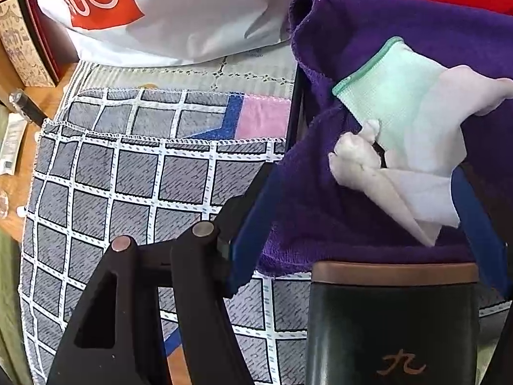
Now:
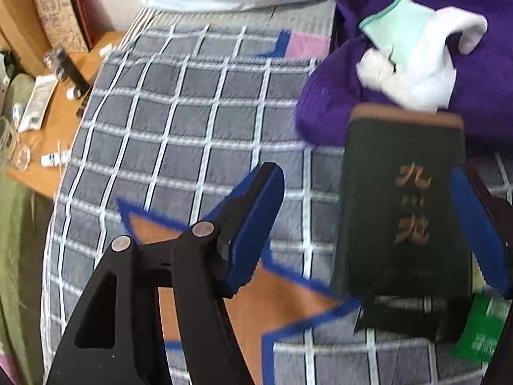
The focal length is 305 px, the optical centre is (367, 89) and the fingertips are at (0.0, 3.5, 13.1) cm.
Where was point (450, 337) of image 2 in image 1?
out of view
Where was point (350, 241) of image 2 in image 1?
out of view
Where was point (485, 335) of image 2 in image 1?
out of view
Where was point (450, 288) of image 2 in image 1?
out of view
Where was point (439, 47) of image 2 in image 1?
[448, 129]
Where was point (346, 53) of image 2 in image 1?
[315, 138]
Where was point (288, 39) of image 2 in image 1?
[240, 108]
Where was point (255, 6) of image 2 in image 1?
[196, 62]
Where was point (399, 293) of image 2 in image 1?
out of view
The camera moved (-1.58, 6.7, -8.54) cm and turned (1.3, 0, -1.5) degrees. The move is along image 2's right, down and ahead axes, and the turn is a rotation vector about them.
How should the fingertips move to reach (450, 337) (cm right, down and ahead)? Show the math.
Same point in image 1: out of view, so can't triangulate
Depth by eye ≈ 16.0 cm
Right of the camera ≈ 6.0 cm
Down from the camera ≈ 18.0 cm
Offset = (right, down, depth) - fingertips = (6.0, 18.0, 16.0) - (0.0, 3.5, 13.1) = (6.0, 14.5, 2.9) cm
Between the fingers? no
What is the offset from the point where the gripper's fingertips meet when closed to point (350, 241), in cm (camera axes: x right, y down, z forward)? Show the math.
Same point in image 1: out of view, so can't triangulate
Depth by eye ≈ 14.6 cm
Right of the camera ≈ -0.9 cm
Down from the camera ≈ 7.9 cm
Offset = (right, down, depth) - fingertips = (-0.9, 7.9, 14.6) - (0.0, 3.5, 13.1) = (-0.9, 4.4, 1.5) cm
Between the fingers? no
